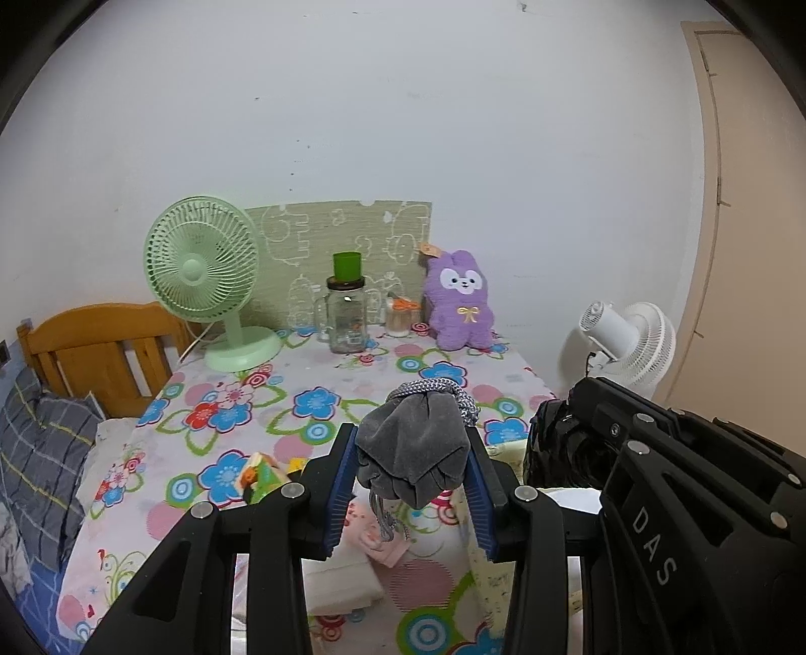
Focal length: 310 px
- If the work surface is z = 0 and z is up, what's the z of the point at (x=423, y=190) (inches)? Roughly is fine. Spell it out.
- Twelve inches.
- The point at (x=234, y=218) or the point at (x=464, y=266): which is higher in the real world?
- The point at (x=234, y=218).
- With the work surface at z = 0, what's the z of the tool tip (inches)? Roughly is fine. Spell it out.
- Eight inches.
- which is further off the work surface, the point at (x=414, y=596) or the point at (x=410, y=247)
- The point at (x=410, y=247).
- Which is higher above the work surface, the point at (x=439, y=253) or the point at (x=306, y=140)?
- The point at (x=306, y=140).
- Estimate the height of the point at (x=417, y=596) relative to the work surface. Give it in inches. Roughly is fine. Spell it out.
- Zero inches.
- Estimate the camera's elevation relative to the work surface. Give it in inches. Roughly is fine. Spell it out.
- Eleven inches.
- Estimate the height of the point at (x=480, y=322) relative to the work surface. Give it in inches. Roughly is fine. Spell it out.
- Two inches.
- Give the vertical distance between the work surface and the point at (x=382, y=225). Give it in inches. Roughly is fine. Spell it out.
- Nine inches.
